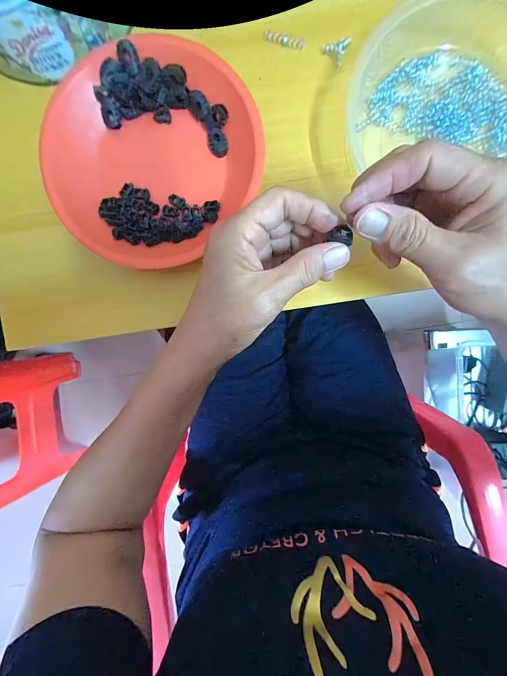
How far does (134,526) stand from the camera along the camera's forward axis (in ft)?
0.795

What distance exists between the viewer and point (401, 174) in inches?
5.73

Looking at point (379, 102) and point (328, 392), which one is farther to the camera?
point (328, 392)

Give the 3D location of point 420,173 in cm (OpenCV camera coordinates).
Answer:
(8.8, -8.6, 14.4)

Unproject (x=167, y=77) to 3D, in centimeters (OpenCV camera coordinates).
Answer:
(-7.7, -23.2, 24.5)

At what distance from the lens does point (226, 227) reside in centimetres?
16.2

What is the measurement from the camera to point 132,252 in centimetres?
25.3

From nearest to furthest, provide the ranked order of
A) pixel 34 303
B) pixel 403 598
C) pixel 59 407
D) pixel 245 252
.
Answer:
pixel 245 252 < pixel 403 598 < pixel 34 303 < pixel 59 407

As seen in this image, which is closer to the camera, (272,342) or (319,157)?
(319,157)

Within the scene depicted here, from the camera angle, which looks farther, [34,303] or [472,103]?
[34,303]

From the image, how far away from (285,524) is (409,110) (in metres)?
0.439

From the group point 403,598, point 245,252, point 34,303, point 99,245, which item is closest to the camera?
point 245,252

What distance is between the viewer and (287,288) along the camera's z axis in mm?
168

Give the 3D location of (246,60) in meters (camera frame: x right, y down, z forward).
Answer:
(-0.007, -0.262, 0.260)

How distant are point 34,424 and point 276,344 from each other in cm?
65.6

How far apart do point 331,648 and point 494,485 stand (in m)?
0.273

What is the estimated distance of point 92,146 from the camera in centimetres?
26.1

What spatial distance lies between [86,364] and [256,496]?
2.373ft

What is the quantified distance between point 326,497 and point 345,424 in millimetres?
99

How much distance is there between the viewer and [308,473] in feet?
1.165

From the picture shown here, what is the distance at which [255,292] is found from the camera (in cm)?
16.4

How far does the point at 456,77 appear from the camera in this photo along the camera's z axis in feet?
0.821

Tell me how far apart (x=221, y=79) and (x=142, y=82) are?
7.1cm
